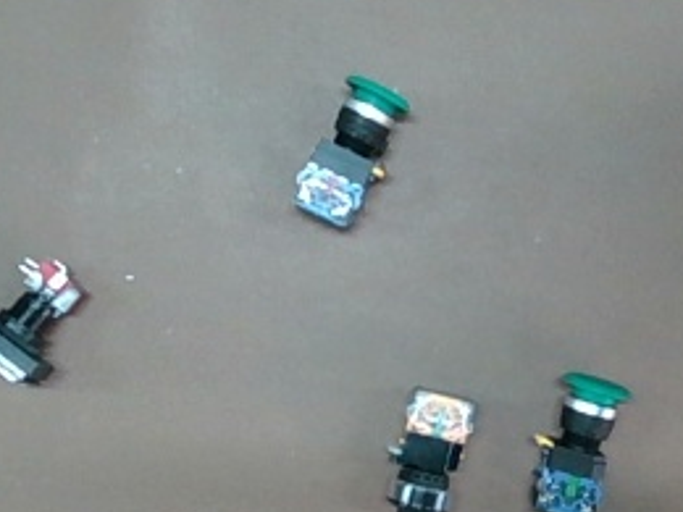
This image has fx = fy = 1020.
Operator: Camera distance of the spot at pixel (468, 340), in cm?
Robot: Approximately 56.5 centimeters.
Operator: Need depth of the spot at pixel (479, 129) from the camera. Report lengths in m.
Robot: Maybe 0.570 meters.
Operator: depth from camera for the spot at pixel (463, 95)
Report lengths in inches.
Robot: Roughly 22.5 inches from the viewpoint.
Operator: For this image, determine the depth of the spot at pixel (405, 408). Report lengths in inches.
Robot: Around 22.2 inches.
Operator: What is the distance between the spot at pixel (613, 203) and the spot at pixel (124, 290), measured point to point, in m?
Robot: That's roughly 0.277 meters.
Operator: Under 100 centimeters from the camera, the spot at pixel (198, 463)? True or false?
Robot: True
